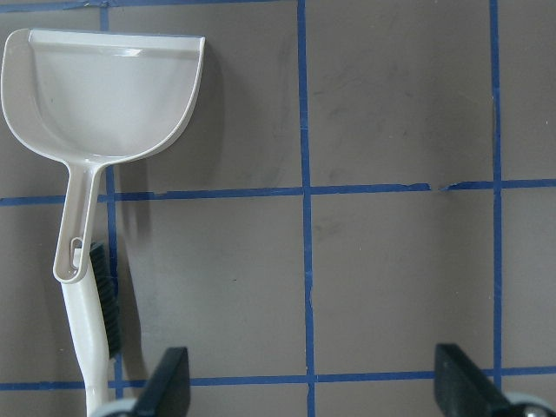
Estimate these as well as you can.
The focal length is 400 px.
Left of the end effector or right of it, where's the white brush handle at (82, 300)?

Left

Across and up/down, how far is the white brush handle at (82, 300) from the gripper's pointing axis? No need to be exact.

Left 0.24m, then down 0.07m

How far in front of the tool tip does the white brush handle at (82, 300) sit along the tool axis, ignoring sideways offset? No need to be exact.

0.29m

